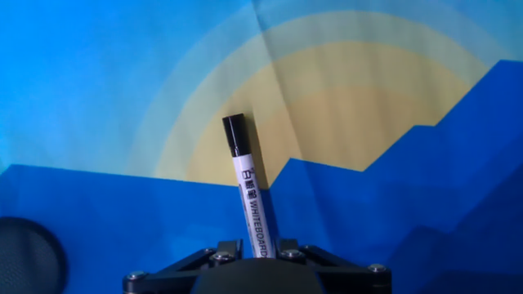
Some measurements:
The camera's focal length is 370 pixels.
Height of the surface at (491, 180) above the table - 0.0 inches.
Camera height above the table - 11.2 inches.
